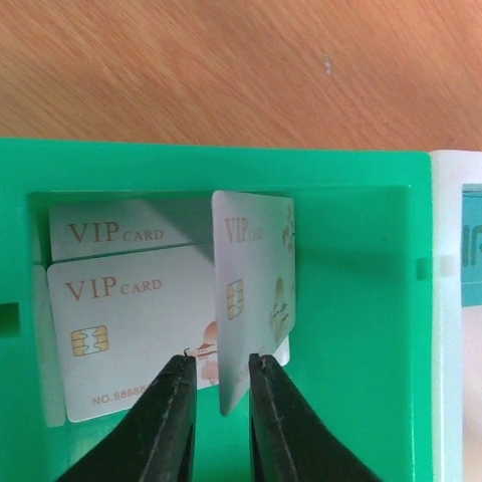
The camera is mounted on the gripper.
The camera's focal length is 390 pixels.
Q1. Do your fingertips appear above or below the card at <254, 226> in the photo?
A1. below

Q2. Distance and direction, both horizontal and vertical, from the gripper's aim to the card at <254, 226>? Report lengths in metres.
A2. 0.009 metres to the right and 0.026 metres up

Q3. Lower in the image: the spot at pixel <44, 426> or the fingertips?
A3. the spot at pixel <44, 426>

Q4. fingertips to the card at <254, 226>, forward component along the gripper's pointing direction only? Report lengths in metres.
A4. 0.032 metres

